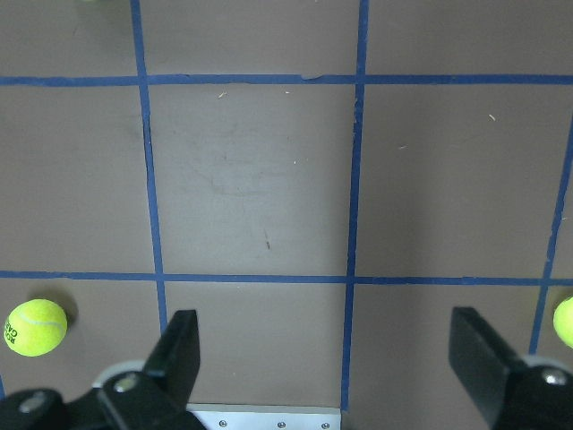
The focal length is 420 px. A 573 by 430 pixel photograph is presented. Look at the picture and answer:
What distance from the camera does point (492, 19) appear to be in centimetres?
43.3

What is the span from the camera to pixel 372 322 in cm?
53.5

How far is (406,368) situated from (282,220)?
0.850ft

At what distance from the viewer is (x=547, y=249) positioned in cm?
50.1

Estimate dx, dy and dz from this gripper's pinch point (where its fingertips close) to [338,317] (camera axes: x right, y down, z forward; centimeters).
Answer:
(4.6, 9.4, 37.5)

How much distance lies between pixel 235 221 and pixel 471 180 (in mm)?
278

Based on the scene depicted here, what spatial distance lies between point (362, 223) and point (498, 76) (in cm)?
21.6

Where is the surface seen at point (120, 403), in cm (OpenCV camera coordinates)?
(-3.8, 4.1, 9.1)

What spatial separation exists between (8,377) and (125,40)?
1.580 feet

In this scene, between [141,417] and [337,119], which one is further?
[337,119]

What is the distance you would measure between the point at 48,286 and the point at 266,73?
38.3 cm

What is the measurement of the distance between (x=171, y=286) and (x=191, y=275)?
1.19 inches

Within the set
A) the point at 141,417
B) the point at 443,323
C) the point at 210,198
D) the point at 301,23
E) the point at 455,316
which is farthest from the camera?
the point at 443,323

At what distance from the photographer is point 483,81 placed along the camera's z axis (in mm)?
450

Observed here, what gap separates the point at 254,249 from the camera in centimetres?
51.3

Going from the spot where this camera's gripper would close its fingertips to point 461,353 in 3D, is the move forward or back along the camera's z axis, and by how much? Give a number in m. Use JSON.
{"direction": "back", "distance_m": 0.025}

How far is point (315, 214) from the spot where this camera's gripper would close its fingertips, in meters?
0.341

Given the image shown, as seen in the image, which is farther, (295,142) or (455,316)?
(295,142)

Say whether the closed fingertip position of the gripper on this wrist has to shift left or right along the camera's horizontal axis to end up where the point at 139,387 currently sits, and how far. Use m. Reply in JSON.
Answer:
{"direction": "left", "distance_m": 0.048}

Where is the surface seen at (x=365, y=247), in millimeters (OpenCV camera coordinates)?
(87, 41, 507)

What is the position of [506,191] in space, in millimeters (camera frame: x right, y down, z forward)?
(245, -26, 483)

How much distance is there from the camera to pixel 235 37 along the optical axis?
0.446 metres

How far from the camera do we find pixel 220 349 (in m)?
0.553

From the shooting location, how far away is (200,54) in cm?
45.2

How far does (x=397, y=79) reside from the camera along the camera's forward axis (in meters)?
0.453

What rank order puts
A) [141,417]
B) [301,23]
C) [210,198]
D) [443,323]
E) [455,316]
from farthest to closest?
[443,323], [210,198], [301,23], [455,316], [141,417]

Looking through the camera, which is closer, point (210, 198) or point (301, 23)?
point (301, 23)
